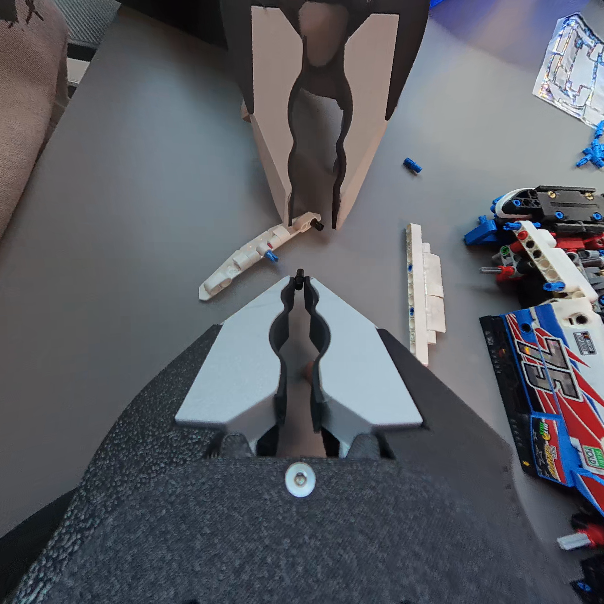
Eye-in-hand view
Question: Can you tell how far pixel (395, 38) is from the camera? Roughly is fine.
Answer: 12 cm

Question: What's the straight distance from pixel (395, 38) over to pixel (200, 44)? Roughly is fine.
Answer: 18 cm

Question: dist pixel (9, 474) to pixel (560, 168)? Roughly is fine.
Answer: 45 cm

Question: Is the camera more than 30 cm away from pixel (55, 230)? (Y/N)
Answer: N

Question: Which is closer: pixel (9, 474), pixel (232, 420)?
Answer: pixel (232, 420)

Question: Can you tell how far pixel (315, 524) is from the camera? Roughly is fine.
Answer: 4 cm

